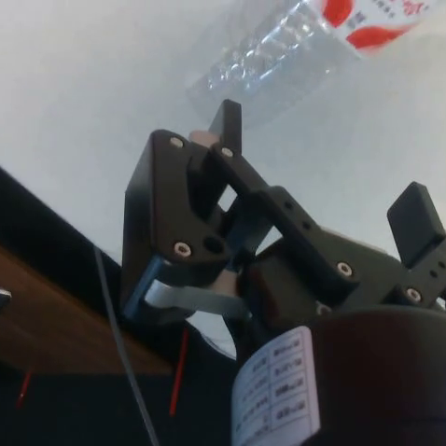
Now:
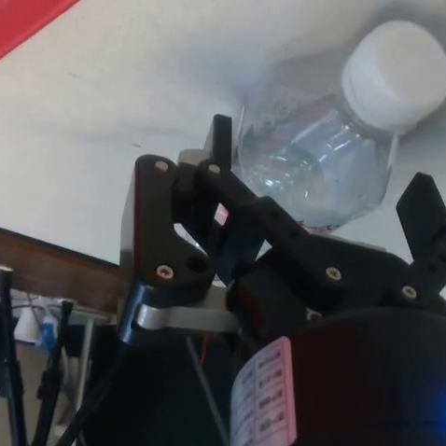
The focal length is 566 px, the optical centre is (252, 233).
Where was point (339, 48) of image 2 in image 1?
out of view
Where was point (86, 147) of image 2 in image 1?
out of view
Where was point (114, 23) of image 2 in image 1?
out of view
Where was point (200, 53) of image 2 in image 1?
out of view
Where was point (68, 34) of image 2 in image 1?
out of view
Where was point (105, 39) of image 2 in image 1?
out of view
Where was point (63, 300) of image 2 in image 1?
out of view
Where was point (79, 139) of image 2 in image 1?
out of view
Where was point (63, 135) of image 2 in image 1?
out of view
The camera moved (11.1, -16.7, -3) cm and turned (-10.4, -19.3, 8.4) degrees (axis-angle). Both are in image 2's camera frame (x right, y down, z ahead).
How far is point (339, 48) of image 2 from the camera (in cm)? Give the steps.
Match in image 1: out of view, so can't triangulate
Depth: about 22.0 cm
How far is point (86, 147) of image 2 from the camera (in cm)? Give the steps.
Match in image 1: out of view, so can't triangulate
Depth: about 33.9 cm
